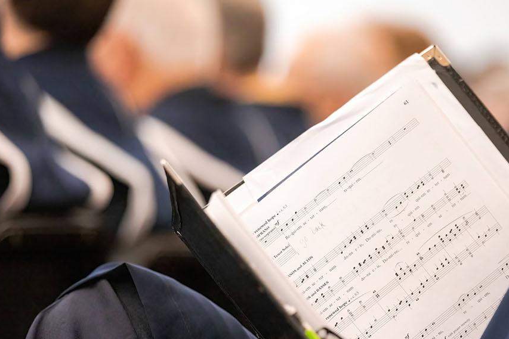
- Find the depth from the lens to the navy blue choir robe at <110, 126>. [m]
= 2.17
